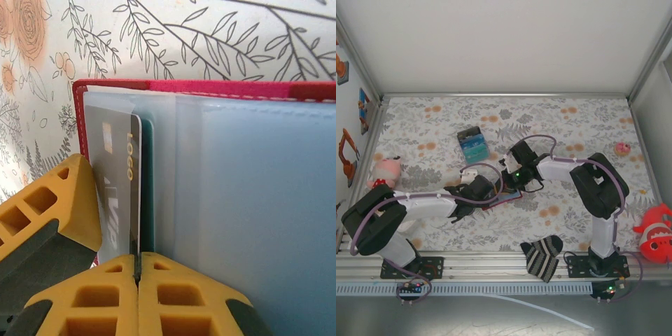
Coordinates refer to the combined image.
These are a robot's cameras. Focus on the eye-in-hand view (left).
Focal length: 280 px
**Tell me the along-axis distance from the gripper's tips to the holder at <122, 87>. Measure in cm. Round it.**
4cm

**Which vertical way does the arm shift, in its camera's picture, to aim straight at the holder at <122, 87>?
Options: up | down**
up

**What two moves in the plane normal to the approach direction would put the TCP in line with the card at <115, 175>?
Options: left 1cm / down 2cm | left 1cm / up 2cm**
left 1cm / up 2cm

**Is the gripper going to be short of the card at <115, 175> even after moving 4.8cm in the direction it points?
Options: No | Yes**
No

